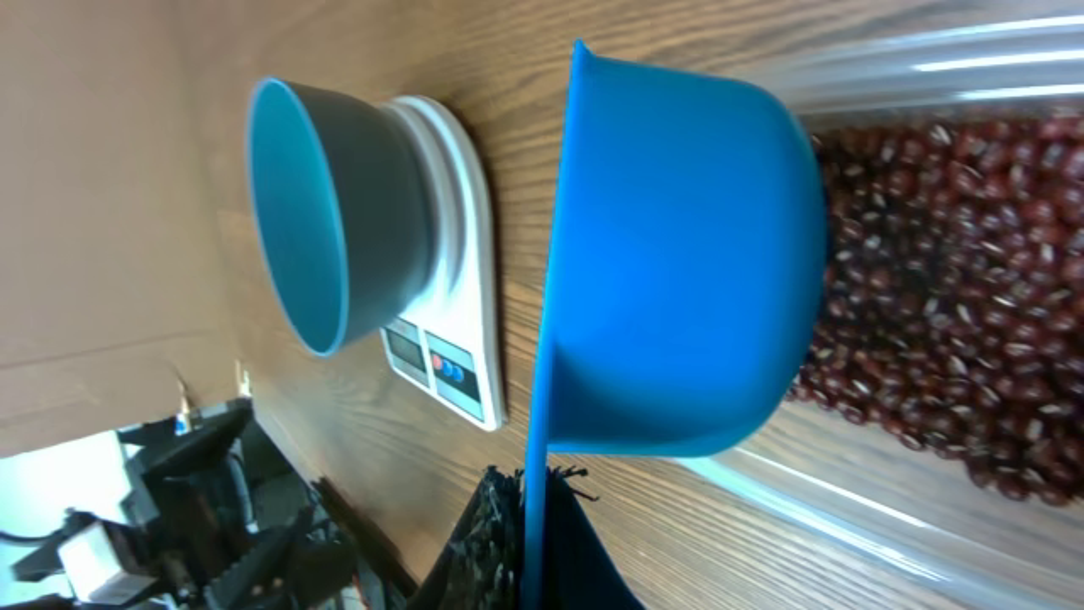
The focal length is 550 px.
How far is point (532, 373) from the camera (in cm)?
35.2
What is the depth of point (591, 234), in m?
0.098
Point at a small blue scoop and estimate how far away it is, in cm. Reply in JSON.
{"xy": [690, 231], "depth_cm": 10.2}
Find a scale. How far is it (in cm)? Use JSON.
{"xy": [442, 353], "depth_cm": 39.4}
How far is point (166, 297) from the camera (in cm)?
98.1
